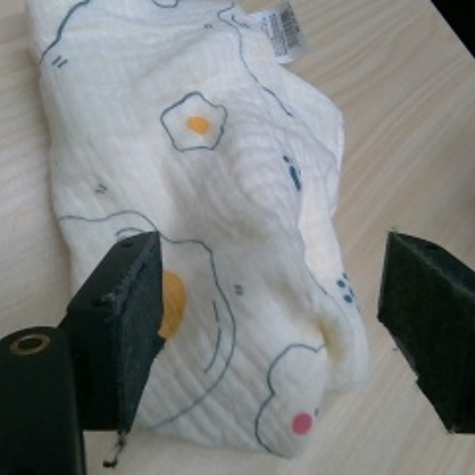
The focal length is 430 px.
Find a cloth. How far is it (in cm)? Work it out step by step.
Pixel: (196, 153)
Edge pixels: (66, 239), (333, 208)
Size in pixels = sqrt((333 - 66)**2 + (239 - 208)**2) = 269 px
Physical size ~ 11.0 cm
Distance = focal length * physical size / size in pixels = 430 * 11.0 / 269 = 17.6 cm
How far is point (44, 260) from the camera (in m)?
0.156
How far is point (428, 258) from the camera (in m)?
0.085
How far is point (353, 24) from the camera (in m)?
0.294
